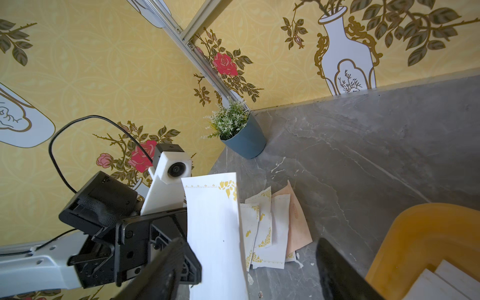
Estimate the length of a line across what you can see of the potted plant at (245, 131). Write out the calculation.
True size ≈ 20.1 cm
Edge pixels: (212, 113), (265, 142)
Apparent size = √((265 − 212)² + (142 − 113)²) = 60 px
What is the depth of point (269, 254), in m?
0.354
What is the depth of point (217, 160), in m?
0.762
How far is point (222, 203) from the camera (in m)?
0.142
